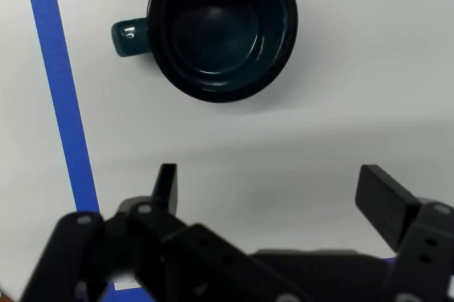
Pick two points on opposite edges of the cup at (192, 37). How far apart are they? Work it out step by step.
Real span ≈ 12.9 cm
Edges: (112, 37), (295, 37)
Apparent span = 295 − 112 = 183 px
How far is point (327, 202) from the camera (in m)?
0.366
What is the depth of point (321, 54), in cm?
32.1
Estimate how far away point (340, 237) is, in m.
0.379
